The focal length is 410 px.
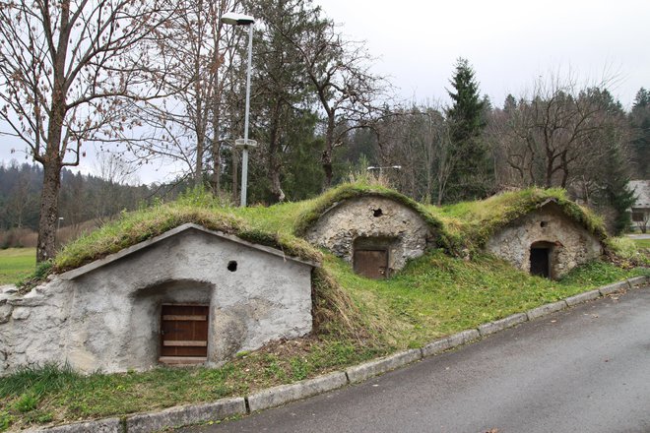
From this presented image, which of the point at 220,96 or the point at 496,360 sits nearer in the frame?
the point at 496,360

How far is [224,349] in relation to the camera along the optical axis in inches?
241

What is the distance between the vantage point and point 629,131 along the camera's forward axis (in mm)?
34969

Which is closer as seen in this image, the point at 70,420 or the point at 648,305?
the point at 70,420

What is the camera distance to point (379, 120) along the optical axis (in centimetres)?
2038

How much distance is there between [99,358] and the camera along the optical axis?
5770 millimetres

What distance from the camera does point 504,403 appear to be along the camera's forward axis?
5133 millimetres

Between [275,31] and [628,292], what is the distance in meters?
18.5

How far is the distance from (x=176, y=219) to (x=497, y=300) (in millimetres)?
7254

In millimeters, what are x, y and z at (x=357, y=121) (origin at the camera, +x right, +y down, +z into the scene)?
(1607, -4630, 20219)

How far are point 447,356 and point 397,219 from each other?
211 inches

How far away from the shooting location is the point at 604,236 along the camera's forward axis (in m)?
13.3

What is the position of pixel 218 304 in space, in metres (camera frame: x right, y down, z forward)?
(-1.59, 1.31, 6.18)

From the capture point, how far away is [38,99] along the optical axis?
9516 millimetres

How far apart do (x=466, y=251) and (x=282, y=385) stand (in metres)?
7.71

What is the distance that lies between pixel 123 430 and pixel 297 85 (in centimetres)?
1990

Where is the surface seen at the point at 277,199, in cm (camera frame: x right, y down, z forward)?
(-254, -92, 2206)

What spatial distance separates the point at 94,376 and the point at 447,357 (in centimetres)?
528

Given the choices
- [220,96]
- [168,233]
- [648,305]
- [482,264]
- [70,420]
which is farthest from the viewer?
[220,96]

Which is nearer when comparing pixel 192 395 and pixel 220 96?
pixel 192 395

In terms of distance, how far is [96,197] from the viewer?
126ft

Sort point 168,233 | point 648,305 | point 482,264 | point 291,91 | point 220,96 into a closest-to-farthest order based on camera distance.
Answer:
point 168,233, point 648,305, point 482,264, point 220,96, point 291,91

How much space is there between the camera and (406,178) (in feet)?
117
